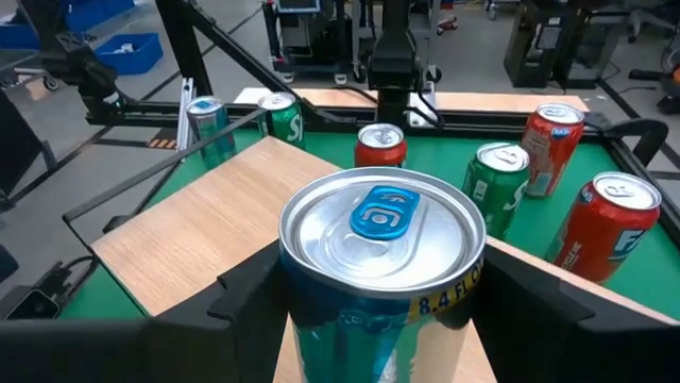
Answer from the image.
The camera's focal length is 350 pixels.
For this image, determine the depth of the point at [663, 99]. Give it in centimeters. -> 222.6 centimeters.
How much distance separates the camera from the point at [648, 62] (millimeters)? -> 2766 millimeters.
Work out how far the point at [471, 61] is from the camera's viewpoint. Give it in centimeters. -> 298.0 centimeters.
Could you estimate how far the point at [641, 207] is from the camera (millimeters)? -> 308 millimeters.
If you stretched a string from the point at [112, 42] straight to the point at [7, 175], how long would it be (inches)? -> 77.1 inches.
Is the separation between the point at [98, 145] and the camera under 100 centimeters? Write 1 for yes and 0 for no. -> 0
